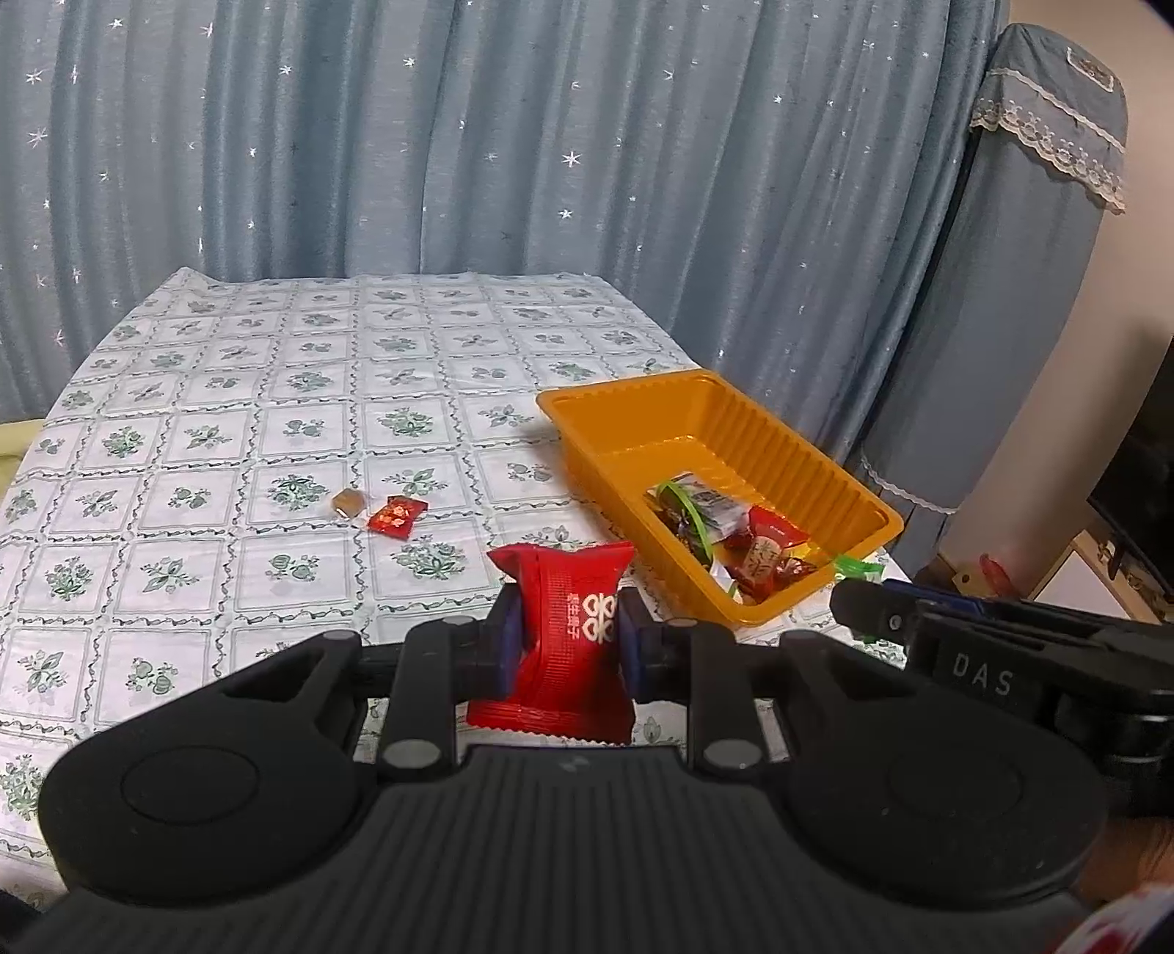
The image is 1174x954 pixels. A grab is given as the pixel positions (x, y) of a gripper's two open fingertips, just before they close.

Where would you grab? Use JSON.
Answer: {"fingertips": [[390, 551], [413, 492]]}

